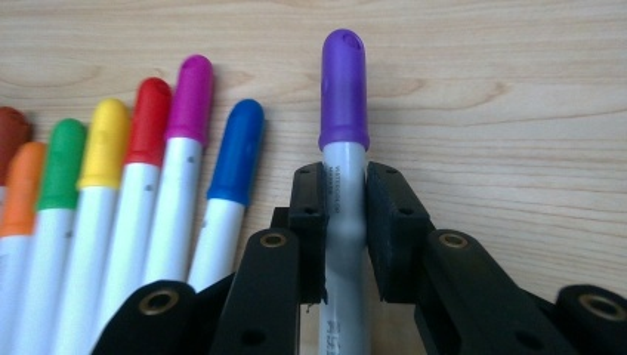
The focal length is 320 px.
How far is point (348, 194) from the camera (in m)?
0.095
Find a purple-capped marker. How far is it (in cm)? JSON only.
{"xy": [345, 117], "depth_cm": 9.9}
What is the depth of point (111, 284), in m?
0.121
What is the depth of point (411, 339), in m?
0.109
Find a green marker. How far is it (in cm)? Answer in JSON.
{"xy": [65, 147], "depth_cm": 14.7}
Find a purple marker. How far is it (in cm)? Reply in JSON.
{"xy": [188, 122], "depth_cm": 14.1}
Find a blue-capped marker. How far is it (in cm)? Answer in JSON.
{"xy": [234, 173], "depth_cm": 12.8}
